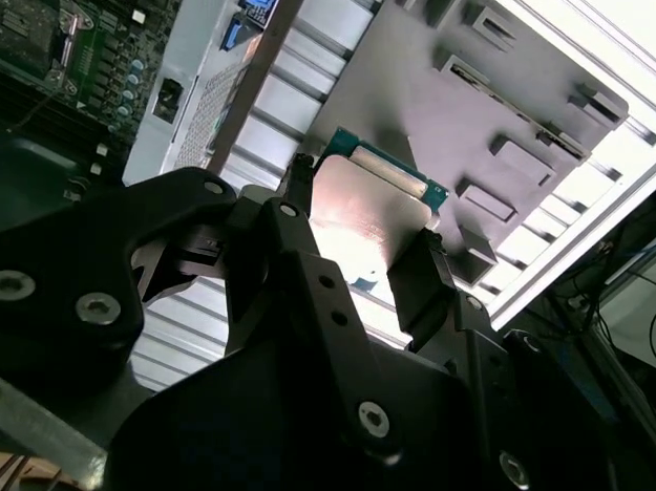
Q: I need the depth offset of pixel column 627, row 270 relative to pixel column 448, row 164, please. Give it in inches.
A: ~34.5 inches
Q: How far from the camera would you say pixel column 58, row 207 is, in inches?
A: ~12.6 inches
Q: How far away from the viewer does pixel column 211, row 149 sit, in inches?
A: ~13.8 inches
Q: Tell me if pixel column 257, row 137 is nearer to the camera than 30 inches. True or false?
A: true
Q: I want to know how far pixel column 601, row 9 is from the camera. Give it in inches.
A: ~12.0 inches
